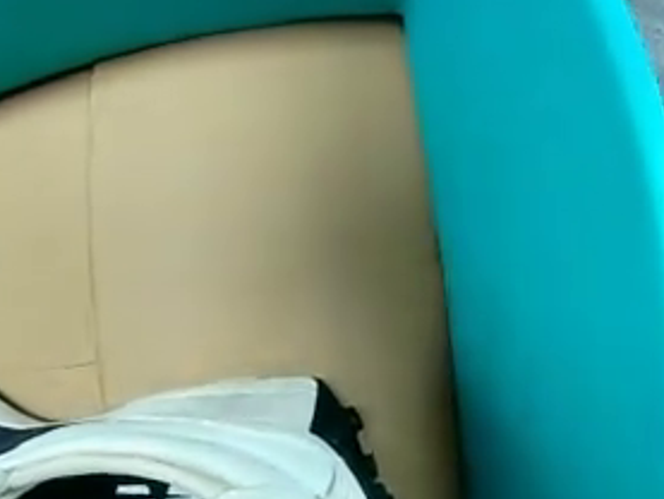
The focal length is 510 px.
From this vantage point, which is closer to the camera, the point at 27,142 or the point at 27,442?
the point at 27,442

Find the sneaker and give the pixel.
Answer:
(166, 493)

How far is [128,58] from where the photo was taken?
21.8cm

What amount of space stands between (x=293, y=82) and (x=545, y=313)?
0.494 ft

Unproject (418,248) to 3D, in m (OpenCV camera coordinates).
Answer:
(0.034, -0.001, 0.202)

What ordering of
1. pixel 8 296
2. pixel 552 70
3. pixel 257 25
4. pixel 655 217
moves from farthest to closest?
pixel 257 25
pixel 8 296
pixel 552 70
pixel 655 217

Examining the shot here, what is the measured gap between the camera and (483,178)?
15.0 cm

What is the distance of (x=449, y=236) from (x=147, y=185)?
12.5 cm

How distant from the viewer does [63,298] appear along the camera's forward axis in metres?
0.196

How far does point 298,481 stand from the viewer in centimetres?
10.2

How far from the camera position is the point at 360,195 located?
20.5 centimetres

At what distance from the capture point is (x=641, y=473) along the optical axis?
0.236 feet

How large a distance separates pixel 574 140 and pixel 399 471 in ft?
0.473

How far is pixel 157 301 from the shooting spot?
7.70 inches

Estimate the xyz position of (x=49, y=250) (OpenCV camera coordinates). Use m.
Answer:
(-0.124, -0.005, 0.200)

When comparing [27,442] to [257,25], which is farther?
[257,25]

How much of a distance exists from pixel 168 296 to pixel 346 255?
0.073 meters

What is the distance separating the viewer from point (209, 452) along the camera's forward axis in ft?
0.341
